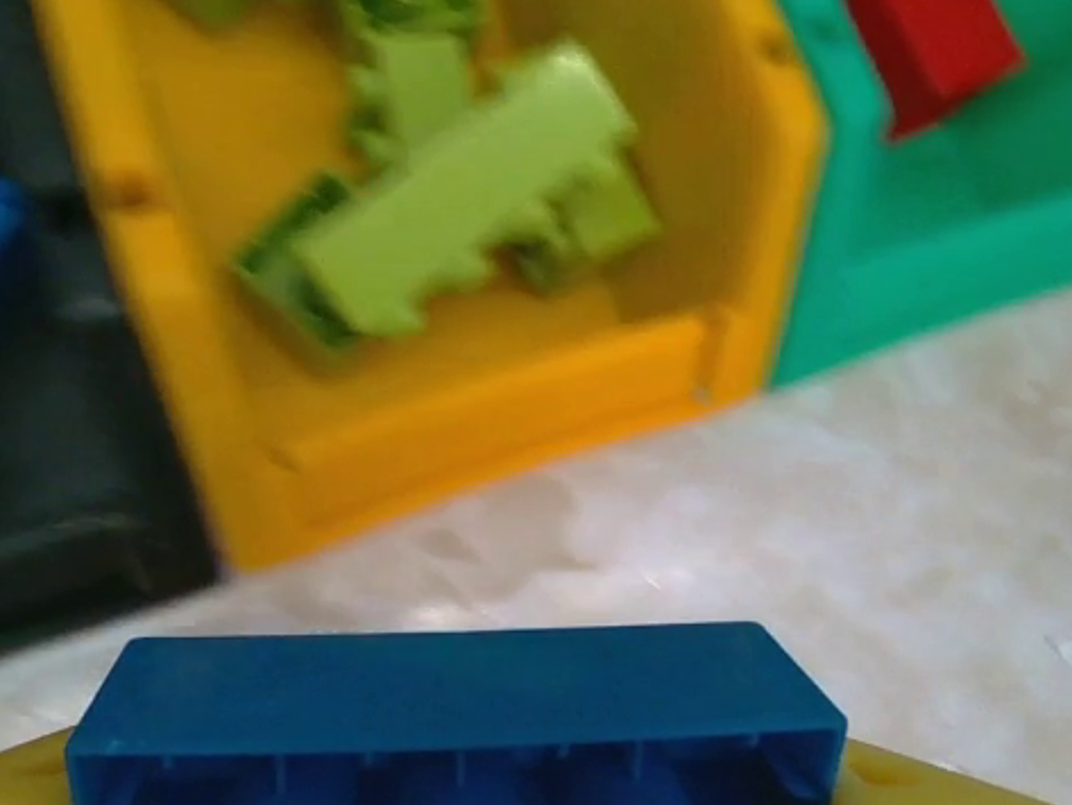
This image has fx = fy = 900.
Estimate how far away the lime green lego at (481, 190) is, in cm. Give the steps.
Physical size ~ 6.4 cm
Edges: (333, 304), (610, 91)
Size in pixels = sqrt((610 - 333)**2 + (304 - 91)**2) = 349 px
Distance = focal length * physical size / size in pixels = 900 * 6.4 / 349 = 16.5 cm
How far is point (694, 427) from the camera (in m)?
0.230
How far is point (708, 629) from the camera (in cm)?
9.1
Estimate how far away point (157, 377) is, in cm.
13.7
